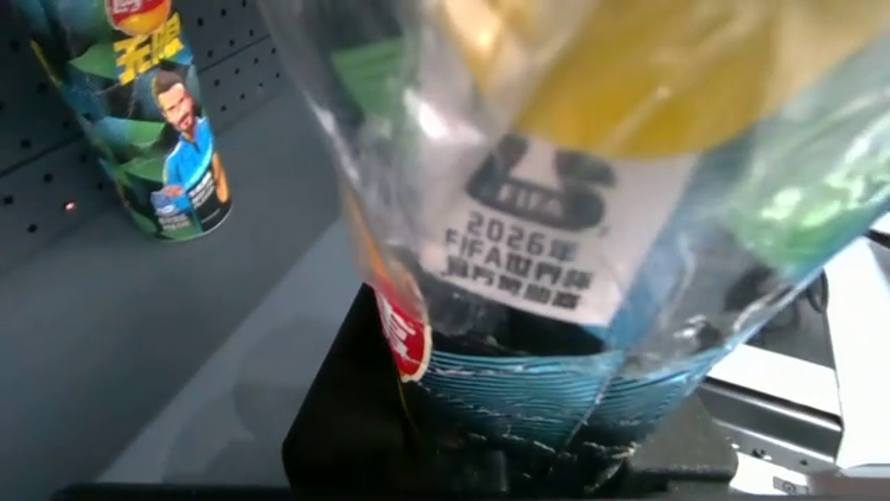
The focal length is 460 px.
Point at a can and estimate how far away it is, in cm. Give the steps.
Position in the image: (159, 125)
Opposite edges: (83, 127), (197, 81)
Apparent size = √((197 − 83)² + (127 − 81)²) = 123 px
True size ≈ 6.6 cm
Depth = focal length × true size ÷ apparent size = 460 × 6.6 ÷ 123 = 24.7 cm
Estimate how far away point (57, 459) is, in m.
0.213
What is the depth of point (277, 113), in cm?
43.7
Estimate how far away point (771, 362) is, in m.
0.457
